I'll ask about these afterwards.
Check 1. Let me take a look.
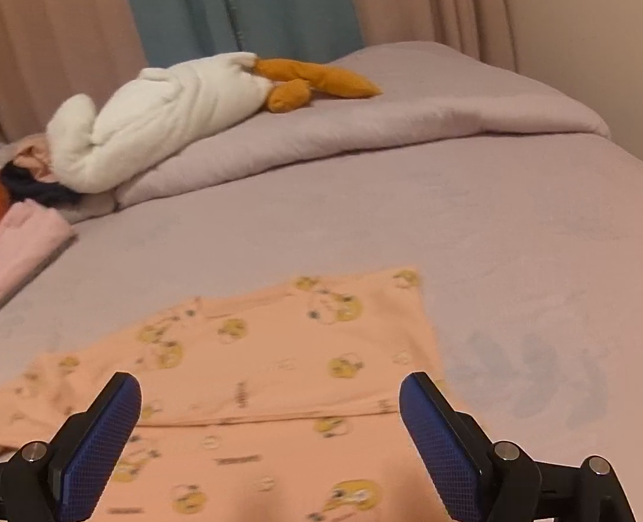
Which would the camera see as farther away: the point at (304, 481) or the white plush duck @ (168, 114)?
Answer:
white plush duck @ (168, 114)
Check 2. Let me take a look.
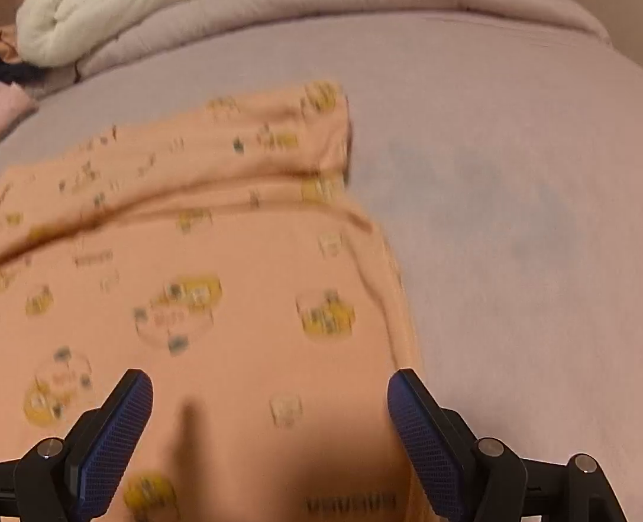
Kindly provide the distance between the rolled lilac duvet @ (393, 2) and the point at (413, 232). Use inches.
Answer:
21.4
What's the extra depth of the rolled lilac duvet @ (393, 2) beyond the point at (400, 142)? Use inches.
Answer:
10.4
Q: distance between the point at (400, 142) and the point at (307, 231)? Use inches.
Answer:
4.3
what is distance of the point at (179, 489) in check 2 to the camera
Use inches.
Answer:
4.5
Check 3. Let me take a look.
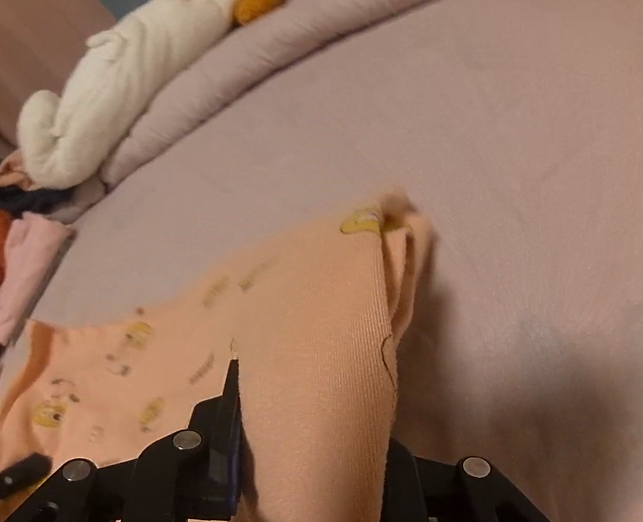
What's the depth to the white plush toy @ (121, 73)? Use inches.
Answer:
19.9
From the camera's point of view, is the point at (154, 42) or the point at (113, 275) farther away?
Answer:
point at (154, 42)
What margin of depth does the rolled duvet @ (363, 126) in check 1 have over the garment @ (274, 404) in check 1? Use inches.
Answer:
14.0
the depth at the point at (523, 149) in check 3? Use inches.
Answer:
8.0
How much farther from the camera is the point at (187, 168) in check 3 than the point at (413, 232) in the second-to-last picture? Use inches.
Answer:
10.5
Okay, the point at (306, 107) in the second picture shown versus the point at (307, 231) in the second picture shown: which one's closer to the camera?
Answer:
point at (307, 231) in the second picture shown
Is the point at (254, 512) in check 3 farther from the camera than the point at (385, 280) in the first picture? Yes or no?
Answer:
No
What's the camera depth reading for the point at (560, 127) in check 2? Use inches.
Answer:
10.0
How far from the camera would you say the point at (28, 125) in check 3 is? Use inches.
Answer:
19.8
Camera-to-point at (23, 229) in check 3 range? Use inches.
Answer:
22.6
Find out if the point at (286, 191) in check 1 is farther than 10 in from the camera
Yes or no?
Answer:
Yes
